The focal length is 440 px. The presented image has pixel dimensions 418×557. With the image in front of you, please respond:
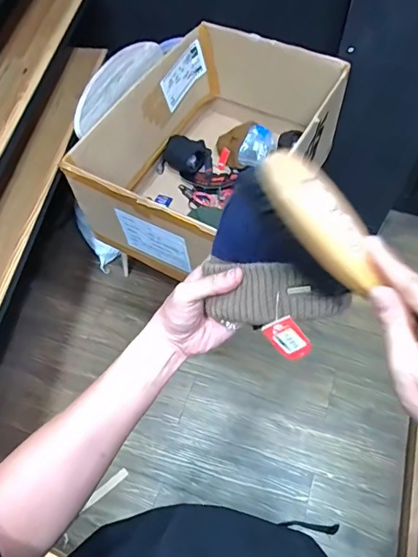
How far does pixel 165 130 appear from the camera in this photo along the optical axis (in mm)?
1388

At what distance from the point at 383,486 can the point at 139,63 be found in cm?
149.1

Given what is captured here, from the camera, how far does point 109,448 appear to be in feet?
1.402

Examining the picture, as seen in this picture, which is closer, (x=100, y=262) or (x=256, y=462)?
(x=256, y=462)

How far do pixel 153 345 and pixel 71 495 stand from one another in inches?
6.15

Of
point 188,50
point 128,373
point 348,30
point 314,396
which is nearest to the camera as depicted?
point 128,373

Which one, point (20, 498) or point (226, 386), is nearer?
point (20, 498)

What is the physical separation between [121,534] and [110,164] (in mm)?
978

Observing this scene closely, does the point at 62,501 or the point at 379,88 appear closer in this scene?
the point at 62,501

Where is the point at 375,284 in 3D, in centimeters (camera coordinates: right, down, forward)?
(12.3, 0.5, 32.1)

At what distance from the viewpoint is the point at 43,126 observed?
1.380 meters

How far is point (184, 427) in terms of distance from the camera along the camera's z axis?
1.509 metres

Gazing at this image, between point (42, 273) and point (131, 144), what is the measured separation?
89.1 centimetres

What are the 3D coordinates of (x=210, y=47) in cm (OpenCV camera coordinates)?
(0.6, -74.9, 142.2)

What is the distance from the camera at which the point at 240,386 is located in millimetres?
1589

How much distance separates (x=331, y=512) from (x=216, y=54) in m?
1.510

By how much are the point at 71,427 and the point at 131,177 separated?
1.015 metres

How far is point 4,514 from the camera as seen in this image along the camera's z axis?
37.0 centimetres

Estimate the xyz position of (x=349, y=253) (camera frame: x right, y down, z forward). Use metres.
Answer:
(0.101, -0.018, 0.313)

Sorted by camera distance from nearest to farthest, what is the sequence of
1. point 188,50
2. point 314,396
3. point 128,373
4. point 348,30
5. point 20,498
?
point 20,498 → point 128,373 → point 348,30 → point 188,50 → point 314,396

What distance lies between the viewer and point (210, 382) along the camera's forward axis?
5.212 ft

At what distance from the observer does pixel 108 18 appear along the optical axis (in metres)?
1.495

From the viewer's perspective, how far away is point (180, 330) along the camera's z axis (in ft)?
1.432
